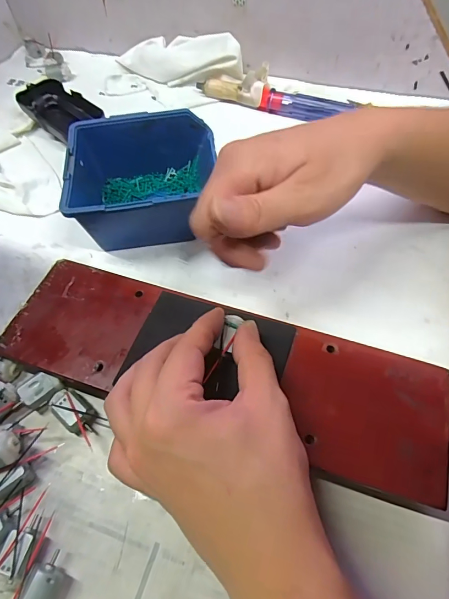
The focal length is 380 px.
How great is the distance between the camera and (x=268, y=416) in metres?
0.182

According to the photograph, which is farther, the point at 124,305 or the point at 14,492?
the point at 124,305

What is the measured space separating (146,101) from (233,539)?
1.505 ft

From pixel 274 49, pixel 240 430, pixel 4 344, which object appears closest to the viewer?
pixel 240 430

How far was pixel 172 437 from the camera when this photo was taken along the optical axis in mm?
165

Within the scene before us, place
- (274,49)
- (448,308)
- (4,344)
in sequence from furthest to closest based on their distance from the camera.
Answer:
(274,49), (448,308), (4,344)

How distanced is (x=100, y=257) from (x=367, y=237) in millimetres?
232

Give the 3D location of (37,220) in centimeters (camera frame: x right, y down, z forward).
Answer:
(-17.4, -7.3, 35.4)

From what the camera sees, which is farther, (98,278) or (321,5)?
(321,5)

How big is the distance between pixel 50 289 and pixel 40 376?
65mm

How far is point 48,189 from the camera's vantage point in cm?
37.5

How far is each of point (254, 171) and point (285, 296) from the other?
0.395ft

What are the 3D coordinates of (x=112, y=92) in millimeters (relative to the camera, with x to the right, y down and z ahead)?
(-135, -251, 462)

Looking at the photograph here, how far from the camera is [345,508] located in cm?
22.6

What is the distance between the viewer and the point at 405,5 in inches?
14.59

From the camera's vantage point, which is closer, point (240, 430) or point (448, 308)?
point (240, 430)

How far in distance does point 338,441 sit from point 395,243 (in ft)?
0.607

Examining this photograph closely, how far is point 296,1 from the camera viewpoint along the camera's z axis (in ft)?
1.296

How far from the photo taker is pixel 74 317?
27.3 cm

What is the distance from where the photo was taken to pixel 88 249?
0.336m

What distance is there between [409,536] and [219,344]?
15.4 cm

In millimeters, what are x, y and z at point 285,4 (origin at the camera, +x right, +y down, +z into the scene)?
(64, -309, 400)

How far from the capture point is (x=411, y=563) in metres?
0.213
